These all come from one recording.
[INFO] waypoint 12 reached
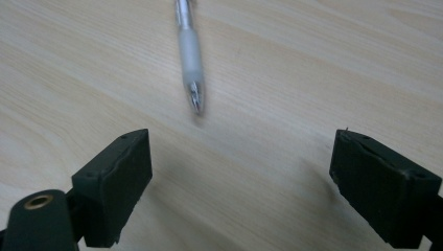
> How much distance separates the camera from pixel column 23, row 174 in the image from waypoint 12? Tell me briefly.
Around 11.0 centimetres.
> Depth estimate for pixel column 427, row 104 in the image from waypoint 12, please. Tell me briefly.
The camera is 12.5 centimetres from pixel column 427, row 104 in the image from waypoint 12.
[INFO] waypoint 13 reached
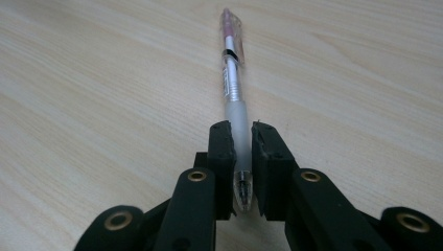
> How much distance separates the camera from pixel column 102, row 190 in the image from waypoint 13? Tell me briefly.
The camera is 11.0 centimetres from pixel column 102, row 190 in the image from waypoint 13.
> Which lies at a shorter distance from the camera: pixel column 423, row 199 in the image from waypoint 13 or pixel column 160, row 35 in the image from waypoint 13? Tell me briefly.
The closer one is pixel column 423, row 199 in the image from waypoint 13.
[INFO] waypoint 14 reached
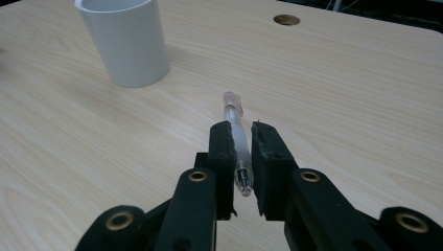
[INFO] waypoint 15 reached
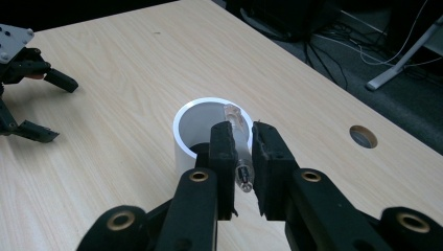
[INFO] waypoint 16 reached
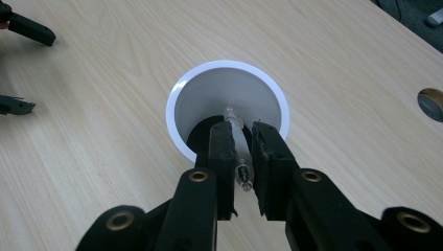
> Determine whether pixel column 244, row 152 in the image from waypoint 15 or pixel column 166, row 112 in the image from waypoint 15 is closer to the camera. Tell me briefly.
Pixel column 244, row 152 in the image from waypoint 15 is closest.
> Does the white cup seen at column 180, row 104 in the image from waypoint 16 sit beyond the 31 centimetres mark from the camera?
no
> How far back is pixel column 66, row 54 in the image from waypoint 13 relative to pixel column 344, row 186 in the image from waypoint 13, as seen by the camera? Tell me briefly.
My estimate is 5.0 centimetres.
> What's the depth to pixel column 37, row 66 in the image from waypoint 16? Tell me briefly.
It's 27.1 centimetres away.
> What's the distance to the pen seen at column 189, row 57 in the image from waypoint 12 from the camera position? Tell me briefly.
12.7 centimetres.
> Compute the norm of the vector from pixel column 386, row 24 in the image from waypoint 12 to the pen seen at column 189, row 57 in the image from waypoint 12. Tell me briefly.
Estimated: 13.3 centimetres.
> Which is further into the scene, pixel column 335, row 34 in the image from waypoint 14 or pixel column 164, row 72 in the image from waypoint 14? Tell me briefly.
It's pixel column 335, row 34 in the image from waypoint 14.
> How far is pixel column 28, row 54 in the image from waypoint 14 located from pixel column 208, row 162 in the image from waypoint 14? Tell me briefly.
Somewhere around 42.3 centimetres.
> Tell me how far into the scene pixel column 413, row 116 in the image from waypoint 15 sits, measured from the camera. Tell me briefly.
I'd say 147.1 centimetres.
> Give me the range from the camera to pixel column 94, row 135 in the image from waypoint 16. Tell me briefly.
I'd say 24.2 centimetres.
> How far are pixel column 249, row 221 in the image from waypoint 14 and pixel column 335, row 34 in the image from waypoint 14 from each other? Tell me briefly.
35.2 centimetres
